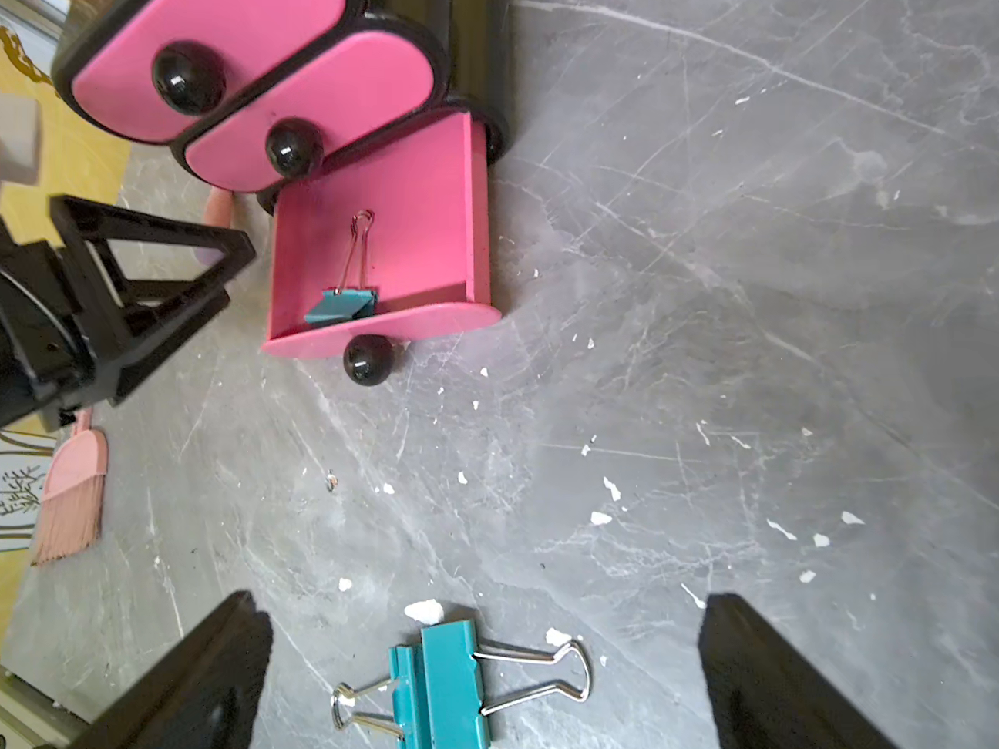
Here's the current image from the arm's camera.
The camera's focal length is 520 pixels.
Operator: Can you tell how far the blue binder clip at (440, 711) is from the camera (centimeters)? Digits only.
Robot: 24.5
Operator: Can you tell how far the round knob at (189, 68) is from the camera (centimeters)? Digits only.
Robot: 23.5
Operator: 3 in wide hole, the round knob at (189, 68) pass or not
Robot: Yes.
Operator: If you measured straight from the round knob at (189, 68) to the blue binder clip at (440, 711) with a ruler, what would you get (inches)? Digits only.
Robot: 11.8
